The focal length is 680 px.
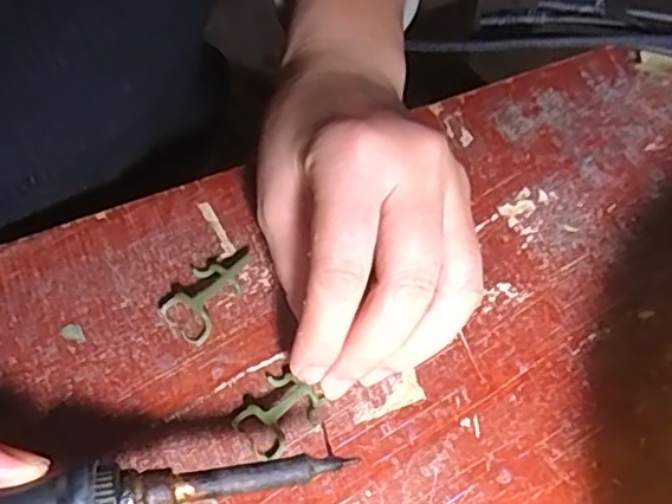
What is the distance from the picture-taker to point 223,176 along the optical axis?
0.973 feet

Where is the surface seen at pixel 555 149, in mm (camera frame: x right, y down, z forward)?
(102, -47, 321)

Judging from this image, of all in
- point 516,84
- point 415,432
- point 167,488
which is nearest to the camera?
point 167,488

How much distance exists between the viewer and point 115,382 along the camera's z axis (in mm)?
251

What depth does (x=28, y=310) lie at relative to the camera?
262 mm

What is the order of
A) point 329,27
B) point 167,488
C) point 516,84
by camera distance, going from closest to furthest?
point 167,488 < point 329,27 < point 516,84

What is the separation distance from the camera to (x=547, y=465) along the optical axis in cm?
25.1

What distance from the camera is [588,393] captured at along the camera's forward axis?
26.7cm

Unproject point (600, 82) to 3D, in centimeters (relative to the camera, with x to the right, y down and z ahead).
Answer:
(13.1, -8.4, 34.5)

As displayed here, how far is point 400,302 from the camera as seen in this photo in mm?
223

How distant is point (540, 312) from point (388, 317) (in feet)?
0.28

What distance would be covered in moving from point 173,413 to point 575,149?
0.21m

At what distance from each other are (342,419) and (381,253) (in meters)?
0.07

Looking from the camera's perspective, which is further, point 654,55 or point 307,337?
point 654,55

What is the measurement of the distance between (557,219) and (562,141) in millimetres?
44

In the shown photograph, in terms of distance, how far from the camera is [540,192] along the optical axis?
1.015ft

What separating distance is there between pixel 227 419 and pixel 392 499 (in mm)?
65

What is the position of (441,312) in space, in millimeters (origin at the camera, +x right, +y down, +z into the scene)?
(36, 21, 235)

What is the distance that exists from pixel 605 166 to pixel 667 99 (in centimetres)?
5.8

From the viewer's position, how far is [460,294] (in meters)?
0.23

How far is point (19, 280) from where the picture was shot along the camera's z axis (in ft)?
0.88

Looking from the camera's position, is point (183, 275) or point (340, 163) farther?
point (183, 275)
